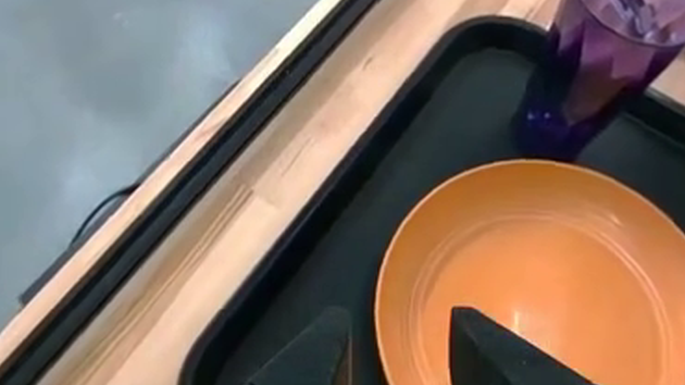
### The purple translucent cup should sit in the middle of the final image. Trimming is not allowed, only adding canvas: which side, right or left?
right

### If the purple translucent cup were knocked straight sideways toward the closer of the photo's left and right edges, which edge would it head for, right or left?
right

